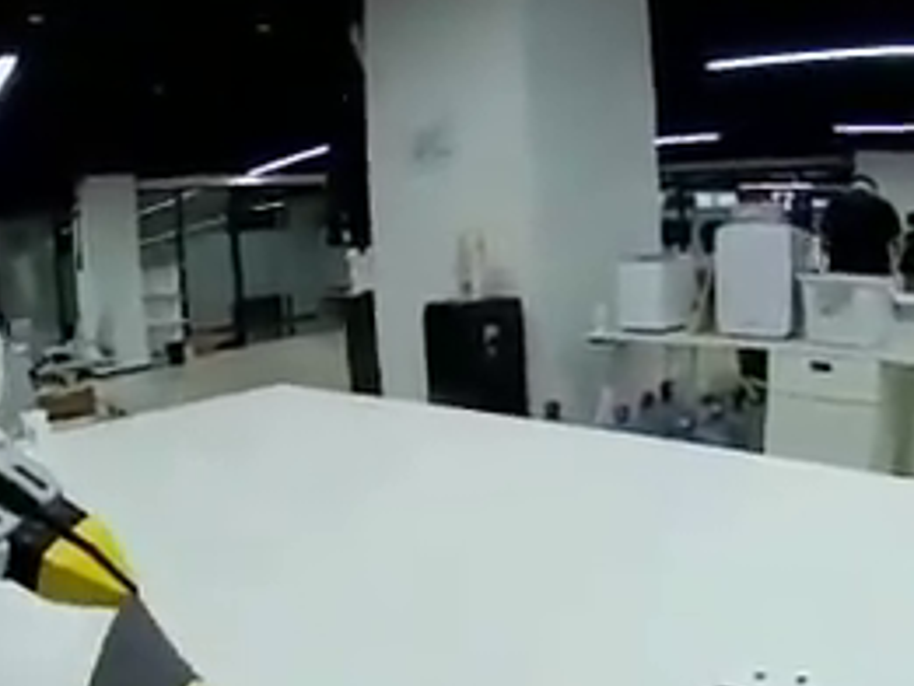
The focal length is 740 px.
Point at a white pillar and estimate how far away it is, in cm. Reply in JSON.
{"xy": [509, 176], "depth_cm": 285.6}
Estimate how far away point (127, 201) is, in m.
5.528
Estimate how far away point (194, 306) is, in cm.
571.4
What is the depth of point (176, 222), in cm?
565.4
